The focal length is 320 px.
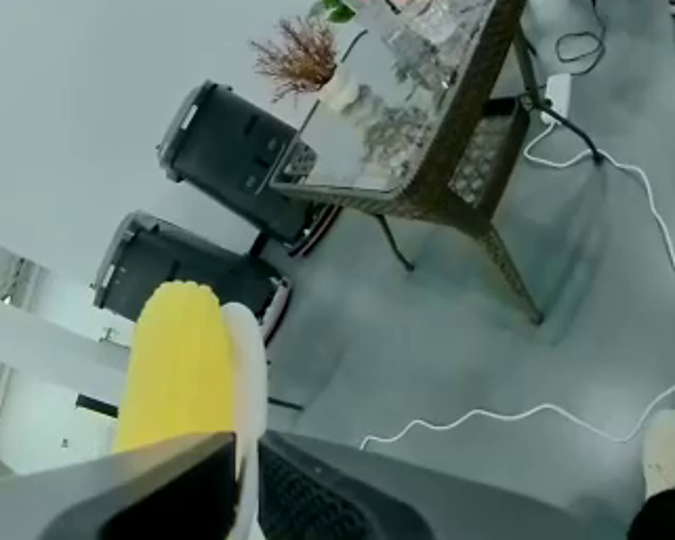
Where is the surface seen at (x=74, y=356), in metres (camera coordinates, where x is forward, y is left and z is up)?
(1.286, 1.377, -0.465)

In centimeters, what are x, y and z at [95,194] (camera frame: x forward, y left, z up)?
(178.9, 166.0, 56.6)

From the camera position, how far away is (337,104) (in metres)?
0.786

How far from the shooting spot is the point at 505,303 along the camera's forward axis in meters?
0.969

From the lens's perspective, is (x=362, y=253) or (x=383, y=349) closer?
(x=383, y=349)

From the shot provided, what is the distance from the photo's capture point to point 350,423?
1.167 meters

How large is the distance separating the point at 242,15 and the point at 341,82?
190.9 centimetres

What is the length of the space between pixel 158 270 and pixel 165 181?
2.705ft

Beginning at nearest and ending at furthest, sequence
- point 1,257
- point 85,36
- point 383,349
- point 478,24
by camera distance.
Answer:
point 478,24
point 383,349
point 85,36
point 1,257

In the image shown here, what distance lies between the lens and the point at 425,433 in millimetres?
944

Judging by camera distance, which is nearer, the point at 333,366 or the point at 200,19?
the point at 333,366

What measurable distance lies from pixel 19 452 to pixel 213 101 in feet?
22.655

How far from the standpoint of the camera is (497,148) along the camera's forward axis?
797 millimetres

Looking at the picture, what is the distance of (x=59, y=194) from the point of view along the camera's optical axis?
65.88 inches

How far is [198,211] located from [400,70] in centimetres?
186.9

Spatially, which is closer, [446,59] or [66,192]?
[446,59]

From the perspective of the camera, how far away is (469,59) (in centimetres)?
48.5

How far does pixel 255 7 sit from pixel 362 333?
2355 mm

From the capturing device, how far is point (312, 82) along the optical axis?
0.726 meters

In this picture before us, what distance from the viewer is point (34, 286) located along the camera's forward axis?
3.208 meters

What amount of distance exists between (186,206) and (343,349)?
1.559m

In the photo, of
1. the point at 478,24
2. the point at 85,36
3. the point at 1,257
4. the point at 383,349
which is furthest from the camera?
the point at 1,257

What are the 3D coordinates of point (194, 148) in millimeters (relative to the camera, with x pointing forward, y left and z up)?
(1508, 726, 660)
